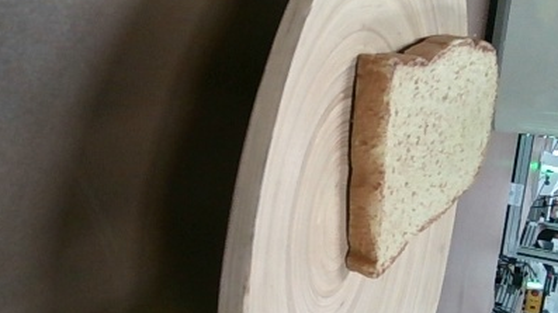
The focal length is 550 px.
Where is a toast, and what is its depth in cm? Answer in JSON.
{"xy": [416, 149], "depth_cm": 28.3}
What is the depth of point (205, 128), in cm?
19.0
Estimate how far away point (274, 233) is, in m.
0.20
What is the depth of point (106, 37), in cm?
14.5
